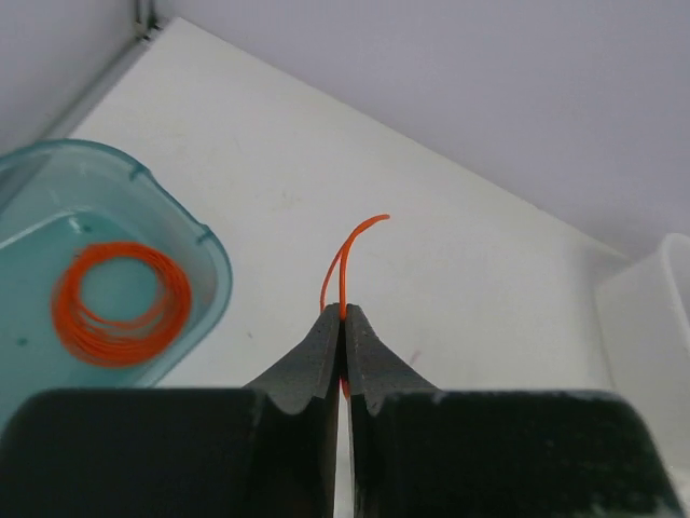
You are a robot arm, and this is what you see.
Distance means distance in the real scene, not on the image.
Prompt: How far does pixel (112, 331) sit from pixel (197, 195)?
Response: 0.195 m

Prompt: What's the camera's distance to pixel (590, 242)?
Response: 0.800 m

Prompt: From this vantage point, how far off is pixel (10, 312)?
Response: 0.406 m

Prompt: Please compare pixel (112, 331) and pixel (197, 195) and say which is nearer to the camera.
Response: pixel (112, 331)

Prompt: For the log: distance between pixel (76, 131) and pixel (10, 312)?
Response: 0.235 m

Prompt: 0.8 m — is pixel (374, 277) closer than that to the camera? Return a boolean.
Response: true

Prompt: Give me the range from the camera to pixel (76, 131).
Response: 0.511 m

